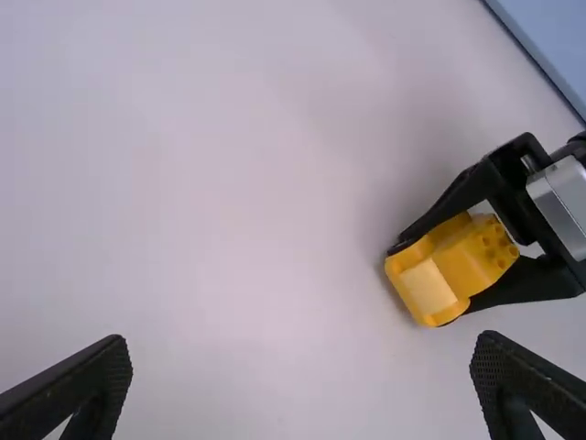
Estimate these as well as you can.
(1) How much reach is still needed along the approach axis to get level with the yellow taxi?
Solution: 4.6 in
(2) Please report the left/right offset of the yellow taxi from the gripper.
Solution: Right by 3.7 in
